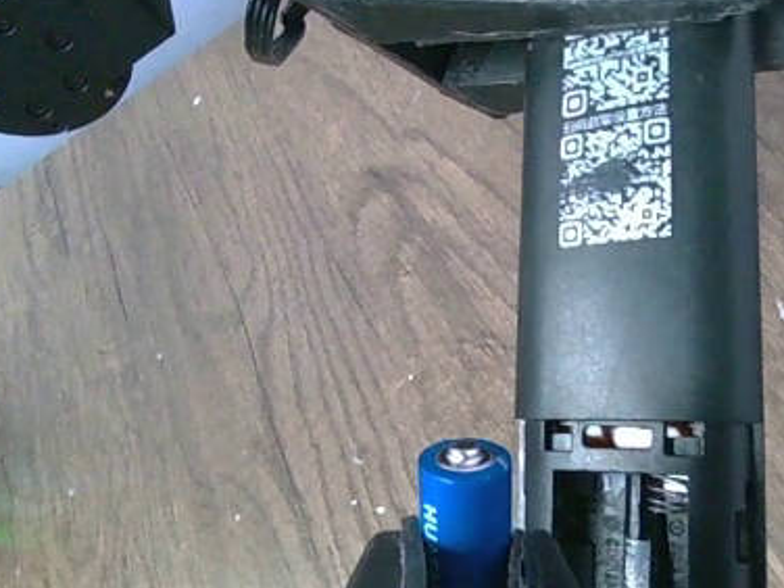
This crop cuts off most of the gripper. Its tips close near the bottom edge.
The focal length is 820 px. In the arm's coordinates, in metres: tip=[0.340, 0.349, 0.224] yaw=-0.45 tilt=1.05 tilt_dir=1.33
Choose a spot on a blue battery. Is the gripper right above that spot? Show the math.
Blue battery: at (463, 474)
Spot straight below the gripper: (499, 581)
Offset right in the picture ≈ 0.001 m
Offset up in the picture ≈ 0.007 m
Picture right, in the arm's axes = (cos(yaw), sin(yaw)) = (cos(-0.45), sin(-0.45)) = (0.900, -0.435)
Picture up, in the arm's axes = (-sin(yaw), cos(yaw)) = (0.435, 0.900)
Move = offset right · picture right + offset up · picture up = 0.001 · (0.900, -0.435) + 0.007 · (0.435, 0.900) = (0.004, 0.006) m
New position = tip + move = (0.340, 0.349) + (0.004, 0.006) = (0.344, 0.355) m
Length of the move = √(0.004² + 0.006²) = 0.007 m
Lined up (within 0.02 m)? 0.007 < 0.02, so yes
